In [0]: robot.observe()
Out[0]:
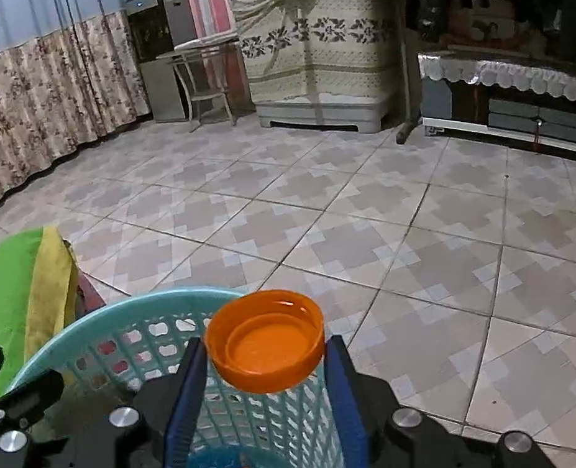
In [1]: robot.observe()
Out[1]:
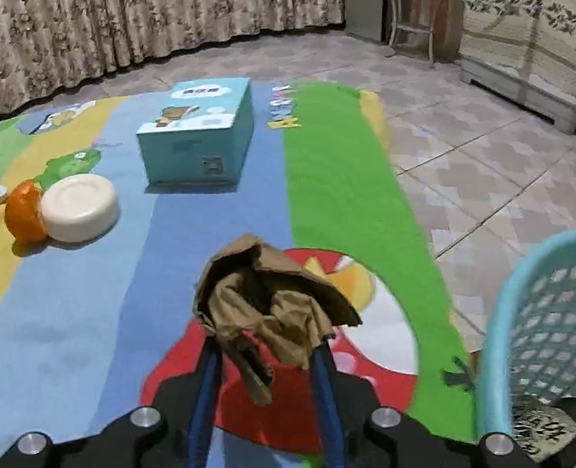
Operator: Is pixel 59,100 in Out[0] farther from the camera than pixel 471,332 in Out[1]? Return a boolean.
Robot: true
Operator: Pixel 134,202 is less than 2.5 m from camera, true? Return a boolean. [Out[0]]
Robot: true
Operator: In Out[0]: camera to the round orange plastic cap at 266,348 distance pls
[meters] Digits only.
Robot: 0.12
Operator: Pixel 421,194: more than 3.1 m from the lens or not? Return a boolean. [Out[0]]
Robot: false
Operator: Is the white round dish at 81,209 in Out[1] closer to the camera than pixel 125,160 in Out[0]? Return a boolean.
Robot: true
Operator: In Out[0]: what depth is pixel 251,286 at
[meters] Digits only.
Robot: 1.05
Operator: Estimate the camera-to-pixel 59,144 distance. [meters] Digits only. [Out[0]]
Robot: 2.35
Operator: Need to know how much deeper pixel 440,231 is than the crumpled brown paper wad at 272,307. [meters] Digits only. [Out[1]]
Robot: 0.85
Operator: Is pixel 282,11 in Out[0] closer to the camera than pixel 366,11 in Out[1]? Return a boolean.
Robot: true
